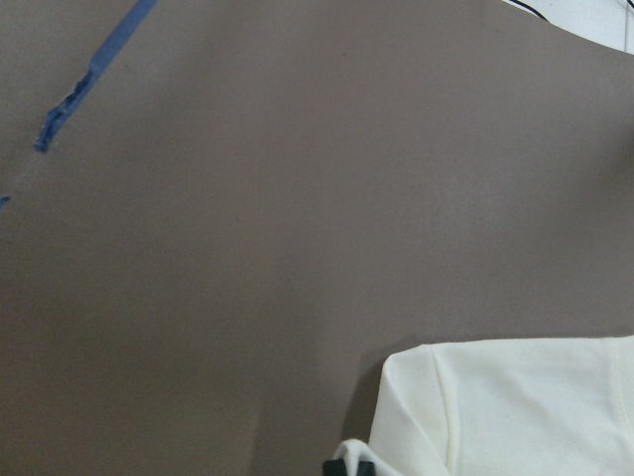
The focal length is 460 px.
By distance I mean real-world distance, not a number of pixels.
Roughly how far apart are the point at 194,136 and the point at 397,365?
0.519 ft

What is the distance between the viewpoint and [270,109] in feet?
0.873

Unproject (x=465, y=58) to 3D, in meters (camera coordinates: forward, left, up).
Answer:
(0.316, -0.101, 0.122)

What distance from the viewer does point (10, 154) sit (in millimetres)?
223

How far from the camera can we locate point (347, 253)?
0.793 ft

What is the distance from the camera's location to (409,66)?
0.991 ft

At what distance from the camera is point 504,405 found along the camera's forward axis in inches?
8.96

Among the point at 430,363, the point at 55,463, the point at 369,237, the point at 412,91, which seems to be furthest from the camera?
the point at 412,91

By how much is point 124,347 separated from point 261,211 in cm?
9.1

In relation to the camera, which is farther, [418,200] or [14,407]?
[418,200]

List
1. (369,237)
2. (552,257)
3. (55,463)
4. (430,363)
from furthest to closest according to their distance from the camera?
(552,257) > (369,237) > (430,363) > (55,463)

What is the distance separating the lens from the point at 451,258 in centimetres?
25.4

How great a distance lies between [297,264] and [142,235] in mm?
76

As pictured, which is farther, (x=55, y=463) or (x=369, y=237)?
(x=369, y=237)

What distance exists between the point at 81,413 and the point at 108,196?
99 mm

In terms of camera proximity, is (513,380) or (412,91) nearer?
(513,380)

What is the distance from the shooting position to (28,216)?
0.214m

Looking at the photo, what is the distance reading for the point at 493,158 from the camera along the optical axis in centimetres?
28.8

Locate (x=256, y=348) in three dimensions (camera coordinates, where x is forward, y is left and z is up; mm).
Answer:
(213, 28, -51)

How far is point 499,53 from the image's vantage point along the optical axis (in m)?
0.326

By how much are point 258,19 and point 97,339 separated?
0.687 feet

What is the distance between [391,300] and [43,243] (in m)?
0.168

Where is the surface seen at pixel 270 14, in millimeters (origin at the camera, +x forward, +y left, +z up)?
(294, 30, 141)
